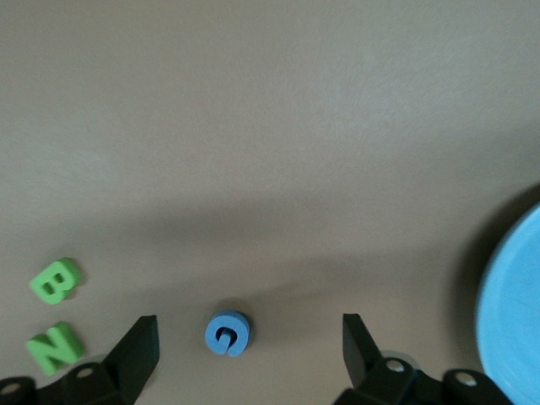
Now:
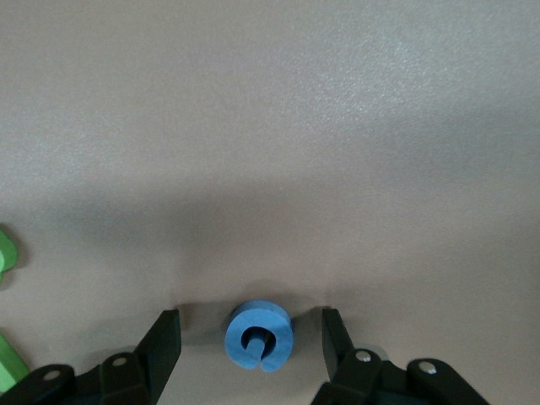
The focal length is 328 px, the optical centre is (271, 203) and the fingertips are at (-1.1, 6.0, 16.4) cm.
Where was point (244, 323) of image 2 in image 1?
[217, 324]
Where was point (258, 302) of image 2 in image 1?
[226, 311]
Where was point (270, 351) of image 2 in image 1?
[233, 343]
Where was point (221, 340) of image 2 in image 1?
[203, 335]
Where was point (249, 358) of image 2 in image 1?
[220, 347]
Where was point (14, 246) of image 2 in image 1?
[79, 271]
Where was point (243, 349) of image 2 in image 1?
[216, 341]
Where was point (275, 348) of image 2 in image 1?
[236, 341]
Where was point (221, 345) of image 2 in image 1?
[203, 338]
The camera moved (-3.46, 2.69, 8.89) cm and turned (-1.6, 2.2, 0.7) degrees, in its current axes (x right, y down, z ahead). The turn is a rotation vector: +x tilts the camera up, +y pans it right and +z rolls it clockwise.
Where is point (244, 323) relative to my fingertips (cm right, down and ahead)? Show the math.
In image 1: (217, 324)
Lens distortion: small
With the camera's turn undone = (217, 324) rotated by (1.6, -2.2, -0.7) degrees = (206, 315)
Shift in x = 206 - 244 = -38 px
Pixels from centre = 206 - 271 = -65 px
Depth = (focal length × move right - pixels from centre × move ahead) / shift = (328 × (-3.46) - (-65) × 8.89) / (-38) = (-1134.88 - (-577.85)) / (-38) = -557.03 / (-38) = 14.7 cm
Right of the camera = (x - centre x) × depth / focal length = (244 - 271) × 14.7 / 328 = -1.2 cm
Down from the camera = (y - centre y) × depth / focal length = (323 - 203) × 14.7 / 328 = 5.4 cm
From the fingertips = (right, down, depth) - fingertips = (-1.2, 5.4, 14.7) - (-1.1, 6.0, 16.4) = (-0.1, -0.6, -1.7) cm
Would the fingertips close on that exact spot? yes
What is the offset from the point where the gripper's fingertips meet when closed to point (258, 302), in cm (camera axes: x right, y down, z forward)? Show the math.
In image 1: (226, 311)
Lens distortion: small
With the camera's turn undone = (226, 311) rotated by (1.6, -2.2, -0.7) degrees = (215, 302)
Shift in x = 215 - 258 = -43 px
Pixels from centre = 215 - 271 = -56 px
Depth = (focal length × move right - pixels from centre × move ahead) / shift = (328 × (-3.46) - (-56) × 8.89) / (-43) = (-1134.88 - (-497.84)) / (-43) = -637.04 / (-43) = 14.8 cm
Right of the camera = (x - centre x) × depth / focal length = (258 - 271) × 14.8 / 328 = -0.6 cm
Down from the camera = (y - centre y) × depth / focal length = (302 - 203) × 14.8 / 328 = 4.5 cm
From the fingertips = (right, down, depth) - fingertips = (-0.6, 4.5, 14.8) - (-1.1, 6.0, 16.4) = (0.5, -1.5, -1.6) cm
Would the fingertips close on that exact spot? maybe
